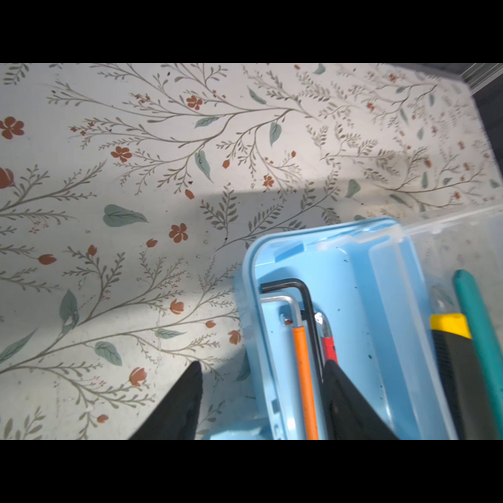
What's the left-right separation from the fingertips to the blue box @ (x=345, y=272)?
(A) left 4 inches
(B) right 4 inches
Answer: B
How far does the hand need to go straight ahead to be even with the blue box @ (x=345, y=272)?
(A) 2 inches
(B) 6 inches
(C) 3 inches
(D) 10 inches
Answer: B
